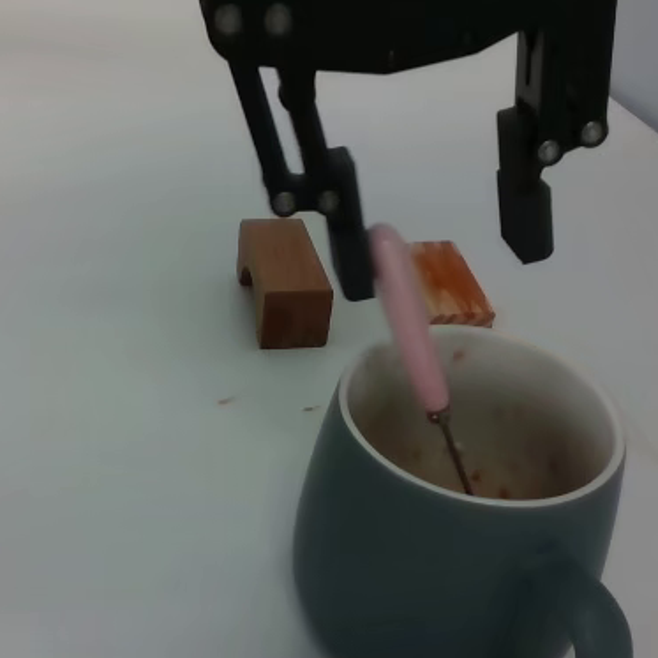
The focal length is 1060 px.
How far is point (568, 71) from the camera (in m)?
0.242
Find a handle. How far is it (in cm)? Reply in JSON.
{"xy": [560, 593], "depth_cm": 27.3}
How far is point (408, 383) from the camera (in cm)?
33.8
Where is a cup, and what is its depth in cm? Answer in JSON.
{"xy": [445, 597], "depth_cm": 29.1}
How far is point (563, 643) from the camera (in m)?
0.314
